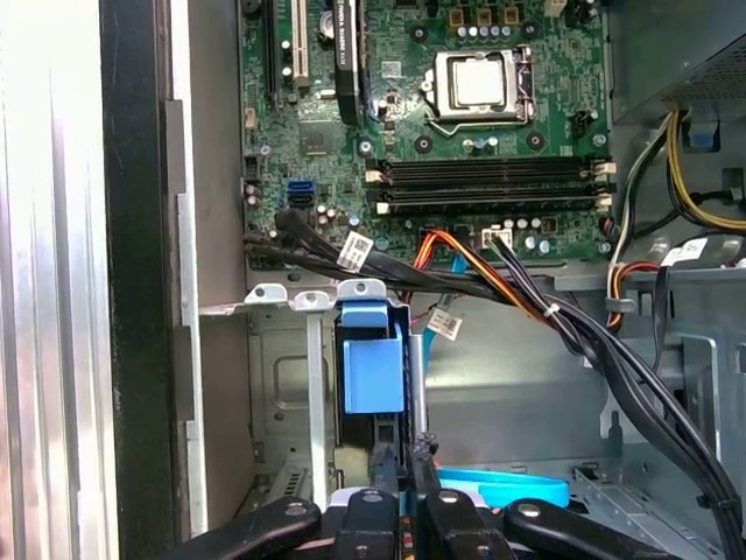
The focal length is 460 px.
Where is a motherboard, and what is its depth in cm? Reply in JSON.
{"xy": [402, 119], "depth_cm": 30.6}
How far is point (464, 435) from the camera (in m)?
0.323
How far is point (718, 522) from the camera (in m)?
0.192
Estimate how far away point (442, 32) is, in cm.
30.7
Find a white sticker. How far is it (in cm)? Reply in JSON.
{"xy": [356, 250], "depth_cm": 23.5}
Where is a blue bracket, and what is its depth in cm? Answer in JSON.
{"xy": [374, 362], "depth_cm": 16.7}
